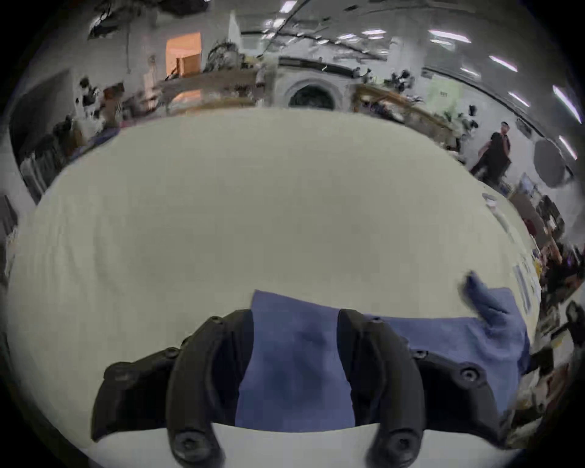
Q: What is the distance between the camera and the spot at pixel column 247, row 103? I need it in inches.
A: around 44.2 inches
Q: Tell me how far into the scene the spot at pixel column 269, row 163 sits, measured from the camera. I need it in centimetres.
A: around 30.1 centimetres
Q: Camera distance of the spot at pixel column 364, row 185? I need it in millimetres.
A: around 303 millimetres
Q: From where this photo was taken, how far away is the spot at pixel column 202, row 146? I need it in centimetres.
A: around 31.6 centimetres
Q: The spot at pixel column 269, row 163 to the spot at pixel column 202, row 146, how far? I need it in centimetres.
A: around 17.0 centimetres
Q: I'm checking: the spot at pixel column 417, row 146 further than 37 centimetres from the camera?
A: yes
